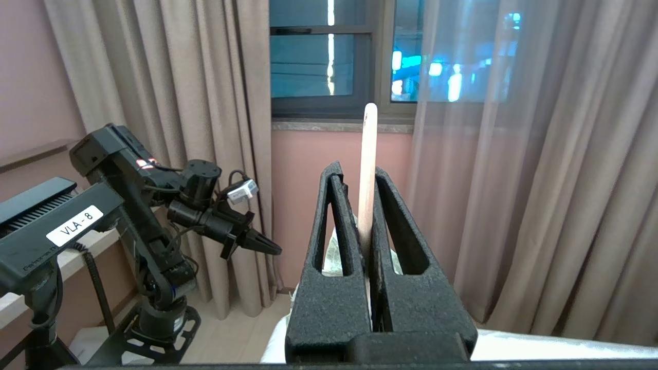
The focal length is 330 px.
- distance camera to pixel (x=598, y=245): 152 cm
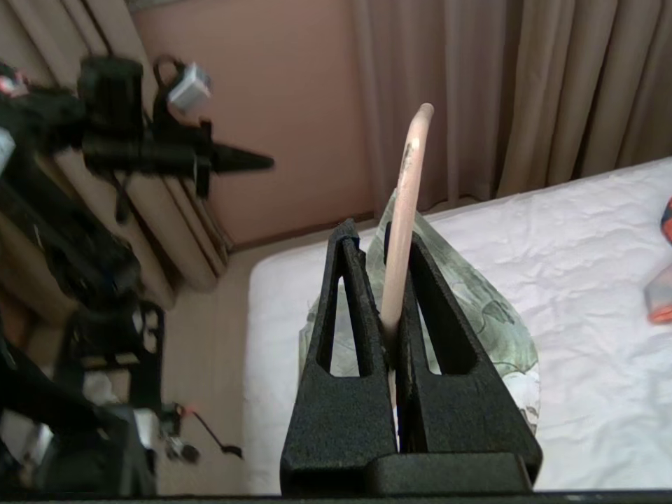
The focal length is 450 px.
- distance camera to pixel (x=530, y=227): 106 cm
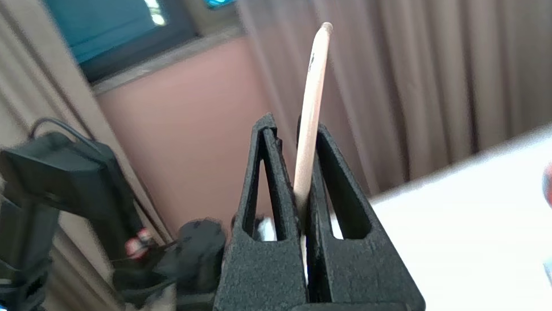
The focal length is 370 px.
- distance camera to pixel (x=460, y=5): 152 cm
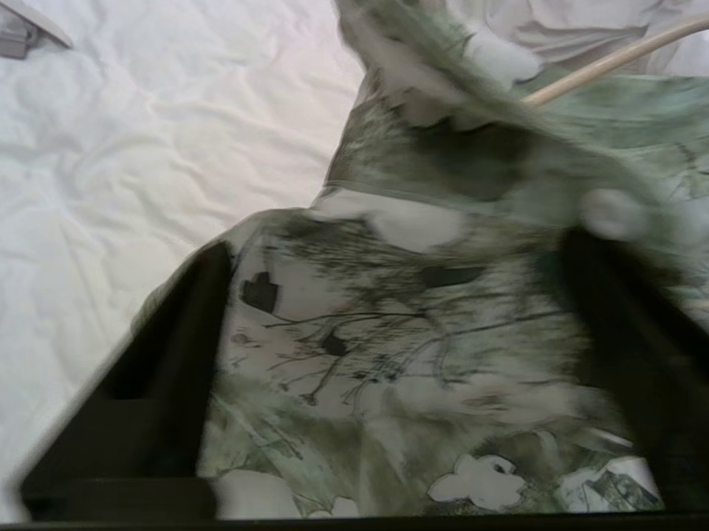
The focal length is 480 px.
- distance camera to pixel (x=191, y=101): 58 cm
